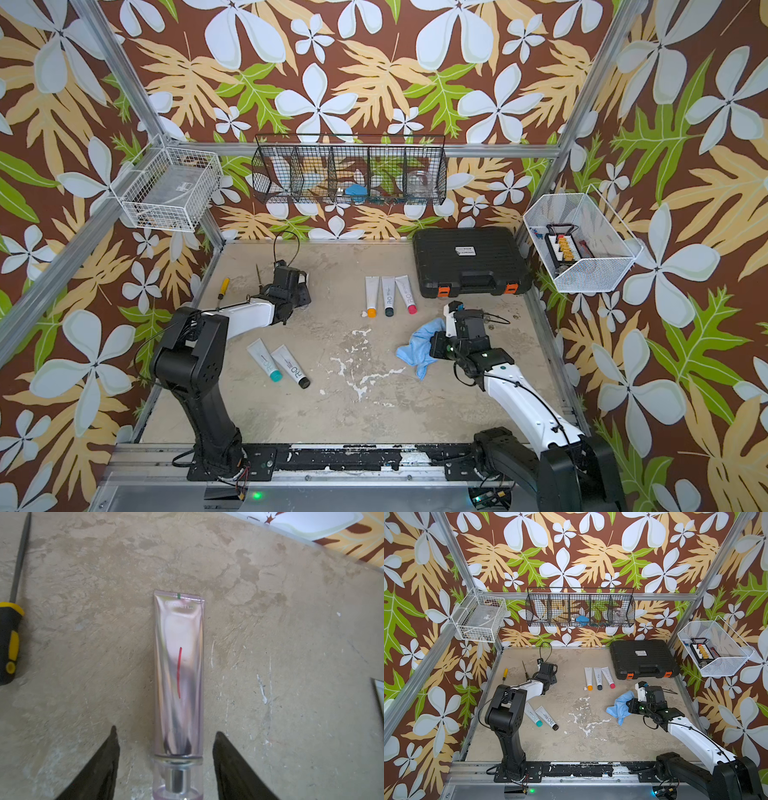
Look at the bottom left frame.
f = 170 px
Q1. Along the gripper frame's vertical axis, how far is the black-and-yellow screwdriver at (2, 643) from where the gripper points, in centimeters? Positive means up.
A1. 3.5

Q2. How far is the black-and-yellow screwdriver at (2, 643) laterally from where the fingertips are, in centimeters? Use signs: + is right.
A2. -12.5

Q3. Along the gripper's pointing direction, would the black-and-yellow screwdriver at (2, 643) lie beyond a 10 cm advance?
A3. nope

